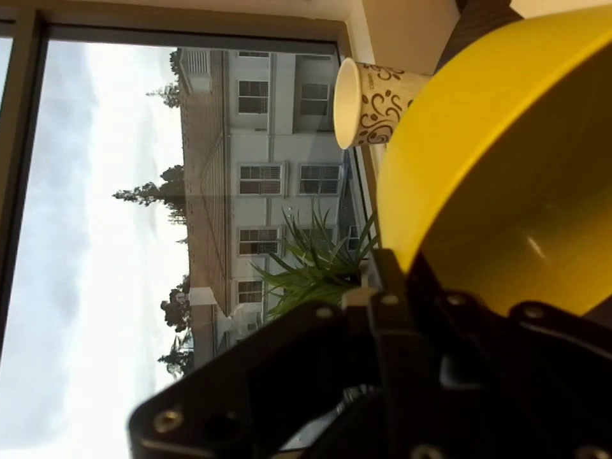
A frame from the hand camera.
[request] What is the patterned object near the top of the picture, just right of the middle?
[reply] It is a paper cup with a swirly pattern.
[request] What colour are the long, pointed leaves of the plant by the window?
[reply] The plant's leaves are green.
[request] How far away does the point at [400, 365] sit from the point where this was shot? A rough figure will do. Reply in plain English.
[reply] 93 millimetres, roughly.
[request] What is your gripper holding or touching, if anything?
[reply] A yellow bowl
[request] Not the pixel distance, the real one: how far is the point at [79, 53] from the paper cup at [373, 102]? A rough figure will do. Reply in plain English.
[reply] I'd say 1276 millimetres.
